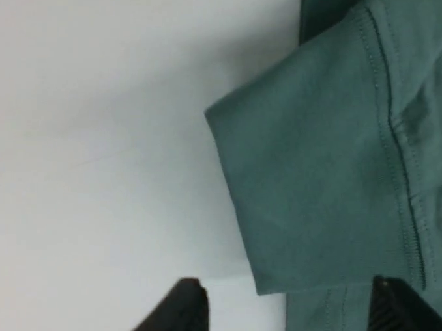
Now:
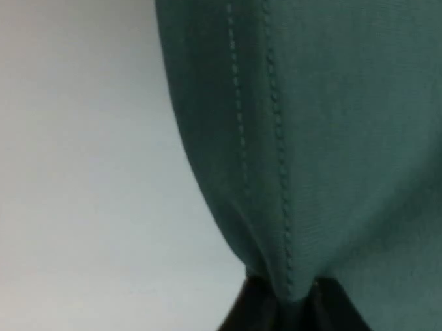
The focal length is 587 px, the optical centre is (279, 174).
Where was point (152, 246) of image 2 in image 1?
out of view
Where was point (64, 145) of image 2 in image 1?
out of view
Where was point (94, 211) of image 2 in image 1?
out of view
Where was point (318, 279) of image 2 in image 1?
on the gripper
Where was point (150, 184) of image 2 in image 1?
out of view
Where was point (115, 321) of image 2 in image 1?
out of view
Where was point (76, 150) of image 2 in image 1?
out of view
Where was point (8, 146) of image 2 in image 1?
out of view
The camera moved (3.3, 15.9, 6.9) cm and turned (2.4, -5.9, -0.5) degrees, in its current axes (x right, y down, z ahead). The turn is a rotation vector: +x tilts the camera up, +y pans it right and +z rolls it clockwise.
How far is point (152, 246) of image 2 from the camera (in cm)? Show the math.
Match in image 1: out of view, so can't triangulate
Estimated depth ~ 19.1 cm
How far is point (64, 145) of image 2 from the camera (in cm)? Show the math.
Match in image 1: out of view, so can't triangulate
Estimated depth ~ 18.1 cm
